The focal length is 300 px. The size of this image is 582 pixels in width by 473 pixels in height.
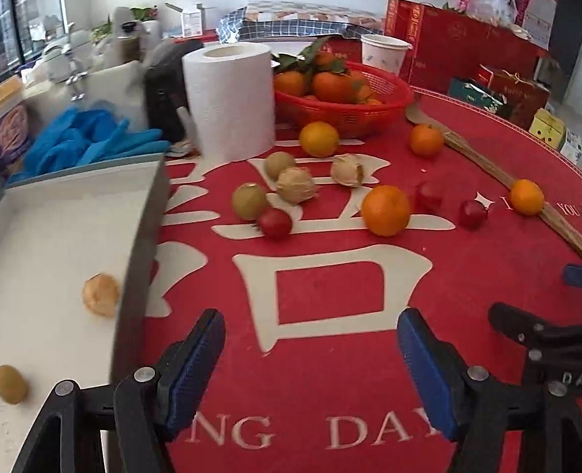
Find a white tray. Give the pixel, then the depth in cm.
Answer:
(142, 216), 17.7 cm

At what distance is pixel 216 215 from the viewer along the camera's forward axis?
22.8 cm

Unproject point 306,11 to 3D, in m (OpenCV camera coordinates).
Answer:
(0.061, -1.175, 1.246)

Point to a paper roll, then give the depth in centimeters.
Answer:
[230, 98], 23.0 centimeters

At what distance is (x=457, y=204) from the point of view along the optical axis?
23.8 centimetres

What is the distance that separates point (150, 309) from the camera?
173 millimetres

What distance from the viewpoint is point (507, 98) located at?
44.22 inches

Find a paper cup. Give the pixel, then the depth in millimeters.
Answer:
(384,52), 352 millimeters

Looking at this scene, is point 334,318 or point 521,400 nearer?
point 521,400

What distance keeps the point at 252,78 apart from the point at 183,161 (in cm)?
10.7

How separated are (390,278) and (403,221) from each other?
1.63 inches

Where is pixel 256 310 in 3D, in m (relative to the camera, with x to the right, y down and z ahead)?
(-0.021, 0.044, 0.175)

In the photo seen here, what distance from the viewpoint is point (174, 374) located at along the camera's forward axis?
7.3 centimetres

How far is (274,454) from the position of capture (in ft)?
0.390

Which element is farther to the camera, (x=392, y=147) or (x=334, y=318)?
(x=392, y=147)

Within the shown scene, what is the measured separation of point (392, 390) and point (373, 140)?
0.252 meters

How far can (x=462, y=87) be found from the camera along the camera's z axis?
107.1 cm

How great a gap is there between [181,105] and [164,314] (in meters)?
0.187

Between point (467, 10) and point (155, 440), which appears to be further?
point (467, 10)

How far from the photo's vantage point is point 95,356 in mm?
145
